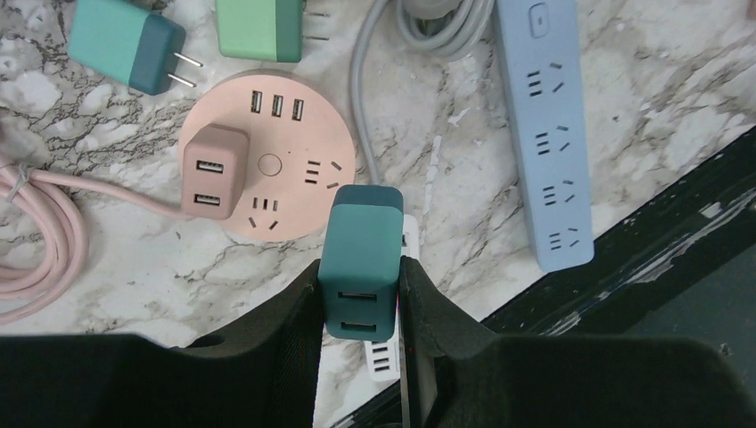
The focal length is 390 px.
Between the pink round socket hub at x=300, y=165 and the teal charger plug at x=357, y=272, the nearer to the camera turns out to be the teal charger plug.
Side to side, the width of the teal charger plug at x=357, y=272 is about 2.5 centimetres.
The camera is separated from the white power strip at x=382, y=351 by 32.2 centimetres.
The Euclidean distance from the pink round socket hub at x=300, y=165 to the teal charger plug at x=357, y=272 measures 14.1 centimetres.
